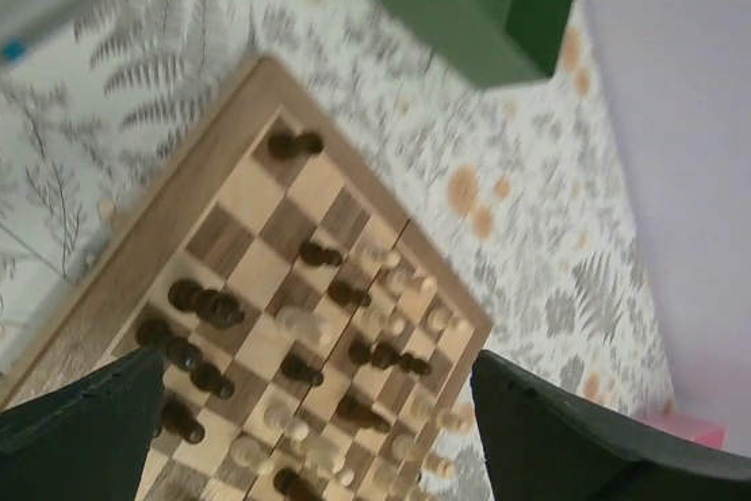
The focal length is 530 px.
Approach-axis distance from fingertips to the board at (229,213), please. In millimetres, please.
roughly 128 mm

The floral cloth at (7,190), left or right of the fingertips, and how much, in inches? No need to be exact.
left by 6 in

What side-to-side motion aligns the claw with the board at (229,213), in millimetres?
left by 46 mm

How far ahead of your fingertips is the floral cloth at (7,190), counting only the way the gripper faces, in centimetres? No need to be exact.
roughly 10 cm

